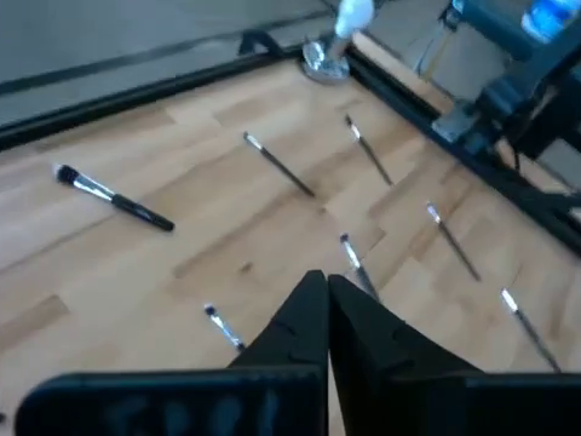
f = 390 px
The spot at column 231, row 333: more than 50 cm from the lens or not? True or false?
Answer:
false
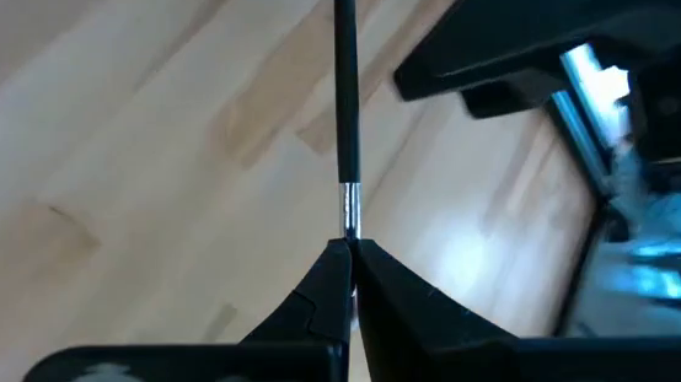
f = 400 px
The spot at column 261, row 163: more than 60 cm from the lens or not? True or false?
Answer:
false
